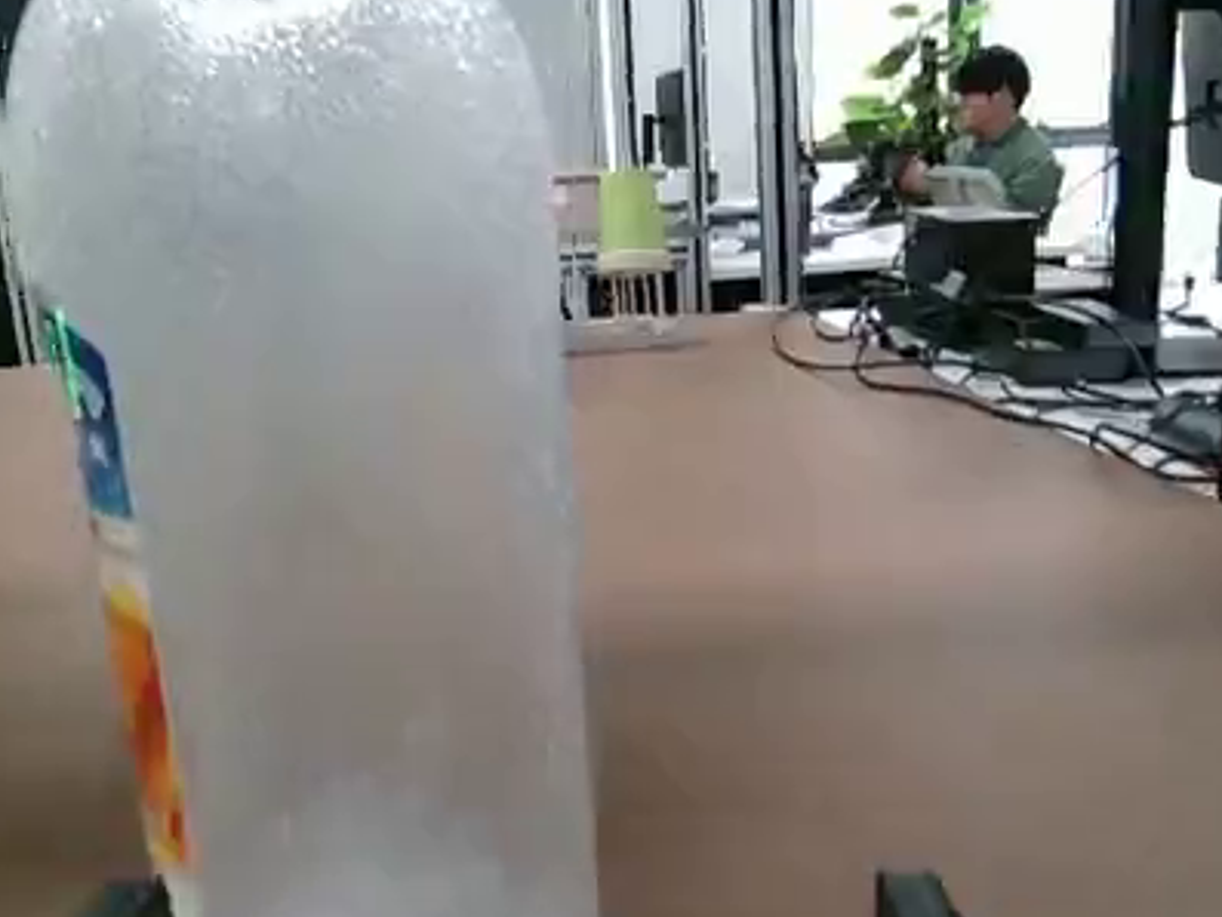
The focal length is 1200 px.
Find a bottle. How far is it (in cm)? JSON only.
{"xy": [278, 158], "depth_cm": 16.1}
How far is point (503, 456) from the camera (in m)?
0.188
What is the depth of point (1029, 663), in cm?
44.5
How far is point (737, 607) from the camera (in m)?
0.519
